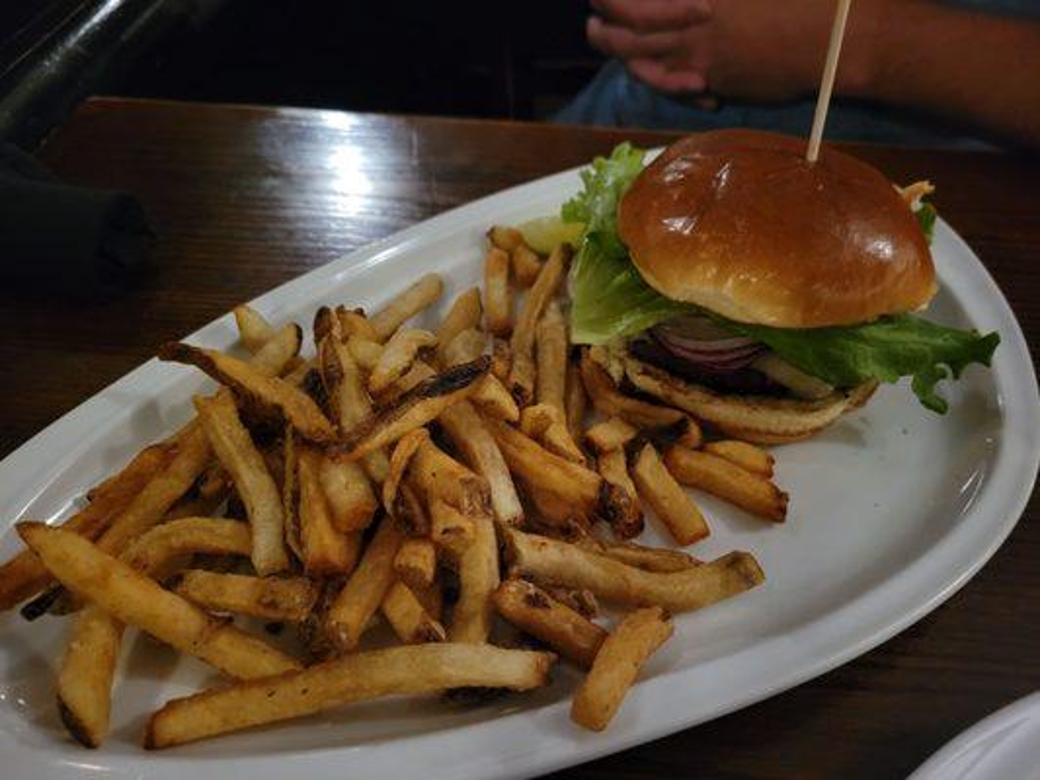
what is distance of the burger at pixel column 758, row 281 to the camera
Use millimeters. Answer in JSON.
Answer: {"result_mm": 467}
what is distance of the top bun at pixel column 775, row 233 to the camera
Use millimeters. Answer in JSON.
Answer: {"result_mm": 467}
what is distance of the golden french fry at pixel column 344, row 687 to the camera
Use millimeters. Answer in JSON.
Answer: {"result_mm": 377}
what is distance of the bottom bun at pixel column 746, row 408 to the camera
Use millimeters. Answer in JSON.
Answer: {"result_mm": 486}
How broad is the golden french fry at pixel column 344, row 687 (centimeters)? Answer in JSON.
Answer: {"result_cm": 1.2}
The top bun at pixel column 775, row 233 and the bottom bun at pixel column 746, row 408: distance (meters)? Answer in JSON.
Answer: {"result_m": 0.062}
